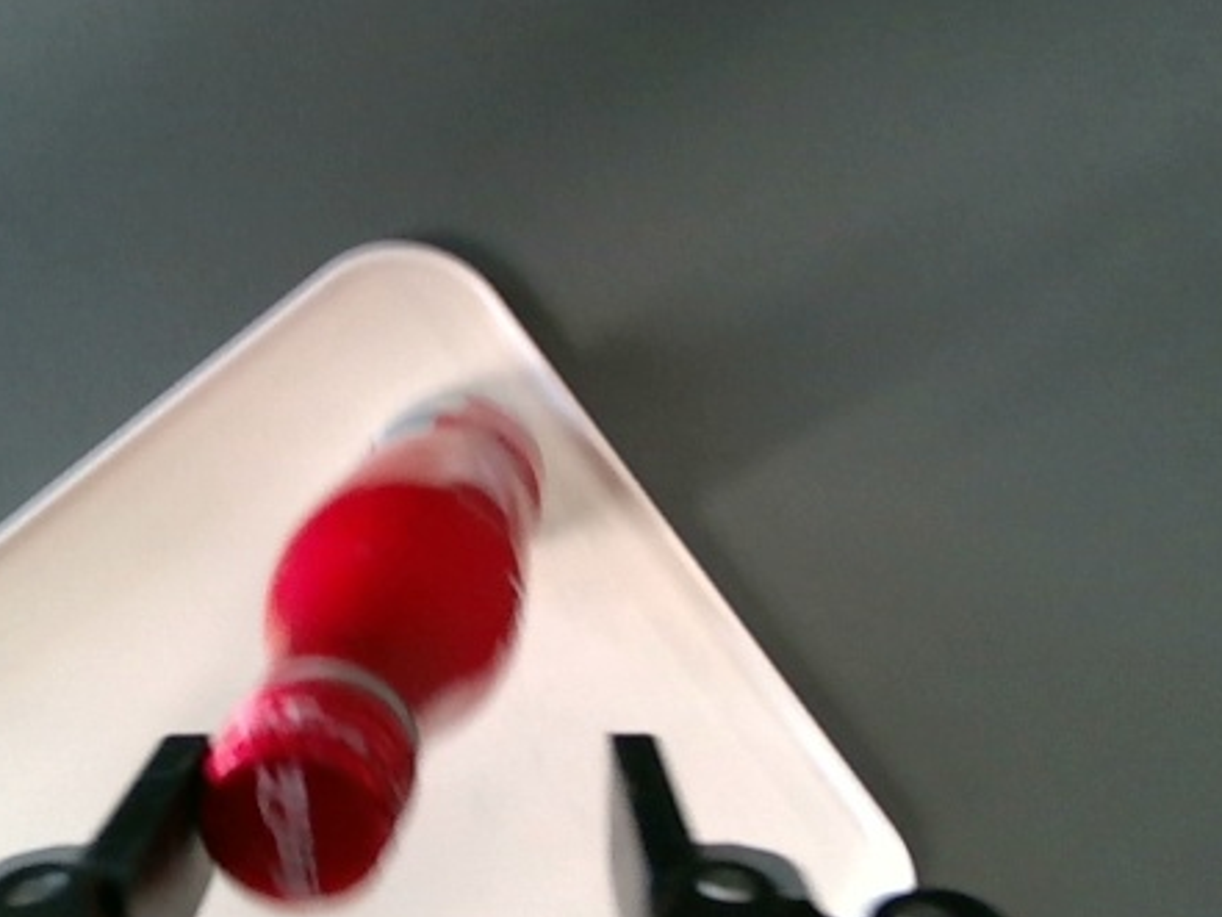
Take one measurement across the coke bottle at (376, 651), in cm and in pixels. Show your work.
True span: about 3.9 cm
Edge pixels: (270, 585), (463, 706)
Span in pixels = sqrt((463 - 270)^2 + (706 - 585)^2) = 228 px
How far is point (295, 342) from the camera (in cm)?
31.7
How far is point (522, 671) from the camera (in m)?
0.33
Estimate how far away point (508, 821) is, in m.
0.34
